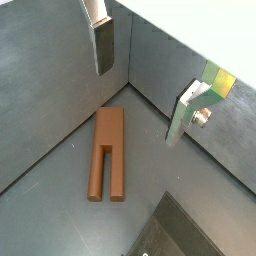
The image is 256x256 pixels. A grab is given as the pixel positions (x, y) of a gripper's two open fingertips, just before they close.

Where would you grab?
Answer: [[88, 151], [129, 151]]

